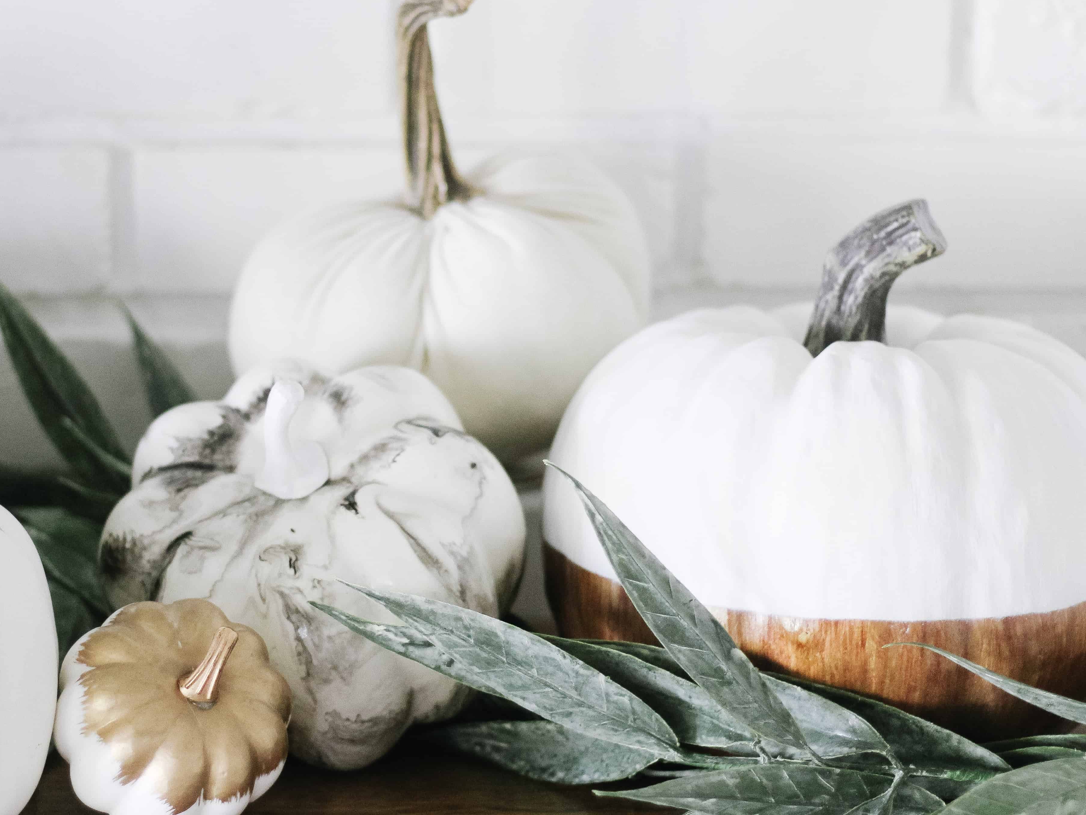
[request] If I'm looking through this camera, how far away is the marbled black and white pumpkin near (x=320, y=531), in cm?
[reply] Approximately 50.6 cm.
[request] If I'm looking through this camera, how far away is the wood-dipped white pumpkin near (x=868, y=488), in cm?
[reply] Approximately 46.6 cm.
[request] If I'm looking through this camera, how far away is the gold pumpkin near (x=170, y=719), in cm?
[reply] Approximately 45.3 cm.
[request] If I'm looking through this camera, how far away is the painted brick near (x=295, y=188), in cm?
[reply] Approximately 69.9 cm.
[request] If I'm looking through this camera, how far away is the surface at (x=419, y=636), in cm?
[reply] Approximately 45.8 cm.
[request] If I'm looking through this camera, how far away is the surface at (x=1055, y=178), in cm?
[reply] Approximately 69.9 cm.
